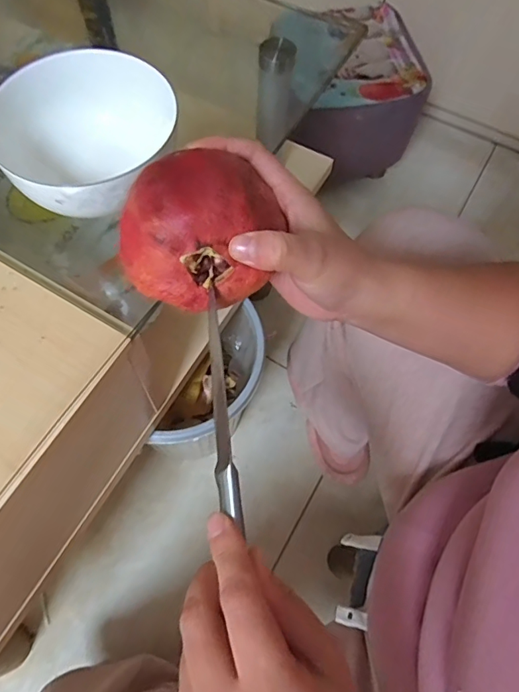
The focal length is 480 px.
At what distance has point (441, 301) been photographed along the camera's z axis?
312 mm

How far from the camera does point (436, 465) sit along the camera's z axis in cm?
49.4

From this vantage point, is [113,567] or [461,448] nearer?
[461,448]

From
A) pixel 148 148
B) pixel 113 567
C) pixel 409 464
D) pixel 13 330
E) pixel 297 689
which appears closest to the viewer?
pixel 297 689

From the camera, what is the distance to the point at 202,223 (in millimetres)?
240

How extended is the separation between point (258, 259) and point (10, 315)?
0.222 metres

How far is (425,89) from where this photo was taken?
838mm

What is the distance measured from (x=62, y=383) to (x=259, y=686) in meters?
0.230

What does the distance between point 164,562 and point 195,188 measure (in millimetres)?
658

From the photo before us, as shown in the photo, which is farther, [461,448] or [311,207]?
[461,448]

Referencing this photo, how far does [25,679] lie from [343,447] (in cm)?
56.2

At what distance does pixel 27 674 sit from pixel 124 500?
25.9 centimetres

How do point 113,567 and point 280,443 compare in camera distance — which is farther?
point 280,443

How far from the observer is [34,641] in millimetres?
689

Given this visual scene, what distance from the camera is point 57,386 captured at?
1.101 ft

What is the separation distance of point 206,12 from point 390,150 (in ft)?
2.280

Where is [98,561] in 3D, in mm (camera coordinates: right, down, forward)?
(-253, 328, 736)

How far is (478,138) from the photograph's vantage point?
1151 mm

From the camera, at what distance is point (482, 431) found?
46.5 centimetres

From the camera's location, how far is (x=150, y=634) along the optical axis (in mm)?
702

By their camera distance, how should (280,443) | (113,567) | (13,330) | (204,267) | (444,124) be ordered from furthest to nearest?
(444,124)
(280,443)
(113,567)
(13,330)
(204,267)

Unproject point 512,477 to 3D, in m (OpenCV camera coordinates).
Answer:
(0.146, 0.075, 0.296)

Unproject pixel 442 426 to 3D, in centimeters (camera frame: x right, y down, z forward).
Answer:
(17.5, 7.6, 48.5)
